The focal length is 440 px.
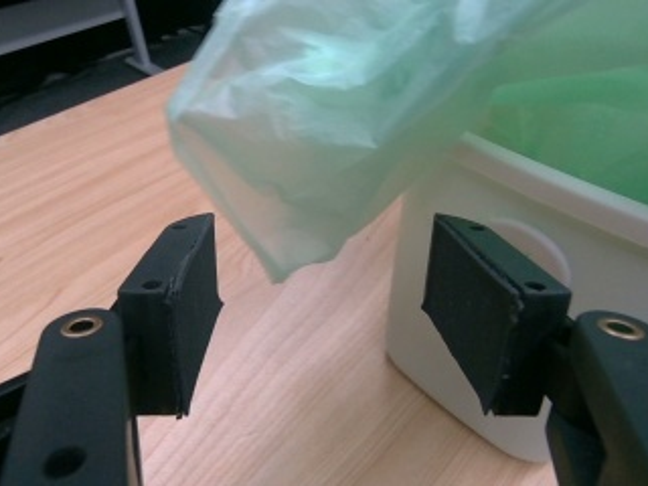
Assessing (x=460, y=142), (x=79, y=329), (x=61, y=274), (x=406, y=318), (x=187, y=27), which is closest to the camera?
(x=79, y=329)

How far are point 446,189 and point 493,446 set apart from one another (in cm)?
14.5

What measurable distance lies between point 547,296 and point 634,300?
0.072 m

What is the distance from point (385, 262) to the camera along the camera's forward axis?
30.6cm

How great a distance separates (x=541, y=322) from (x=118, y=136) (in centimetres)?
43.6

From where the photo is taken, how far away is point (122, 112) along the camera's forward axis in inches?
17.95

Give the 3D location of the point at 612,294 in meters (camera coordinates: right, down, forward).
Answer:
(0.081, 0.015, 0.130)

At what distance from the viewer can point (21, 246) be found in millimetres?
312

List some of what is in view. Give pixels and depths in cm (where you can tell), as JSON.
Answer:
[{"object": "translucent green plastic bag", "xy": [347, 112]}, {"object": "white plastic bin", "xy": [430, 351], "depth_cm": 21.7}]

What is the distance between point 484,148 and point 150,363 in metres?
0.108

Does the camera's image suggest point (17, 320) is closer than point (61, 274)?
Yes

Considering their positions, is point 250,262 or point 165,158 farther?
point 165,158

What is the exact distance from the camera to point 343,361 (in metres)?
0.252

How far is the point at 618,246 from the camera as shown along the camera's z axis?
0.394 feet

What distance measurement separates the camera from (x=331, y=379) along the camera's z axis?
0.244 meters

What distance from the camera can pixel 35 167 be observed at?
0.384 metres

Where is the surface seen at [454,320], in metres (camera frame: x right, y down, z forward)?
(0.028, 0.017, 0.097)

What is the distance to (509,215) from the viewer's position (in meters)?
0.139
